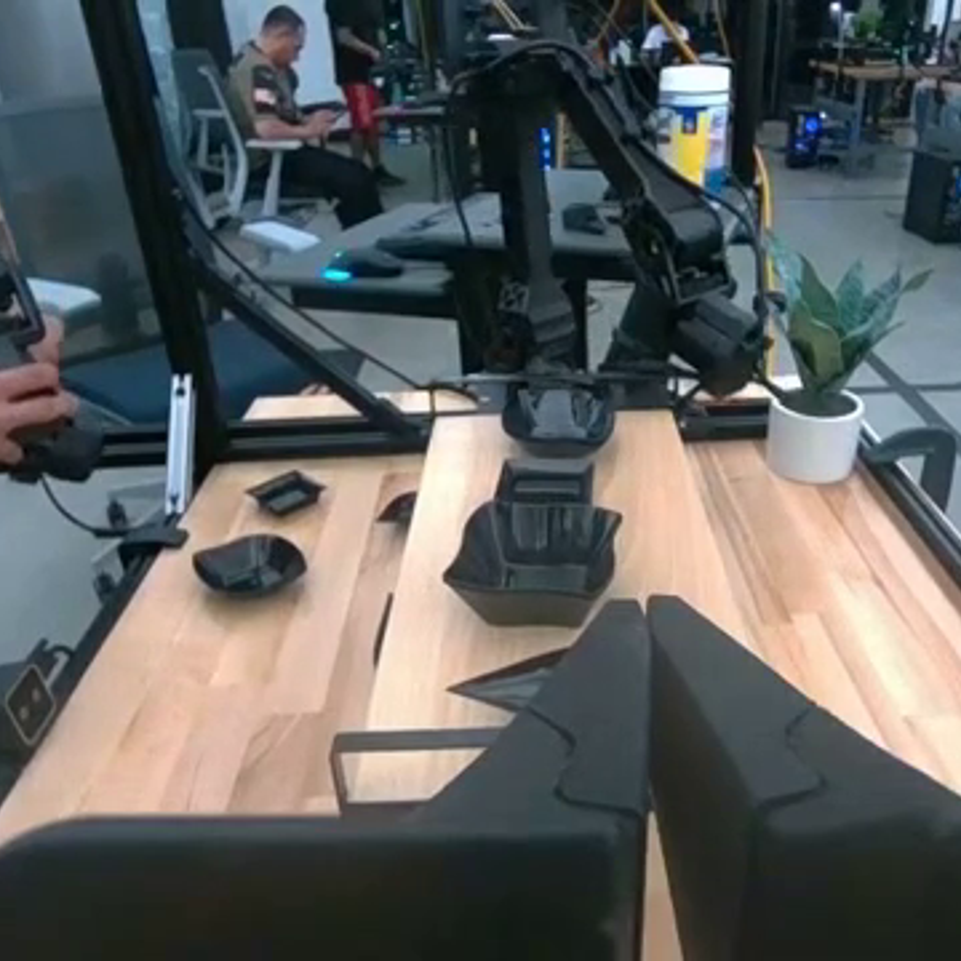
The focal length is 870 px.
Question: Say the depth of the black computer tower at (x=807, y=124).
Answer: 581.1 cm from the camera.

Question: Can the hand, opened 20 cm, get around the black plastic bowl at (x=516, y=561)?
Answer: yes

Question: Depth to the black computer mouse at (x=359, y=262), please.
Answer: Approximately 140.3 cm.

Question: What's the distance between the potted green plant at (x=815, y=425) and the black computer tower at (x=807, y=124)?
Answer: Approximately 564.9 cm.

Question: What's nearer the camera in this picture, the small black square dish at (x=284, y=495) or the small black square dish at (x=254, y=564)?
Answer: The small black square dish at (x=254, y=564), I think.

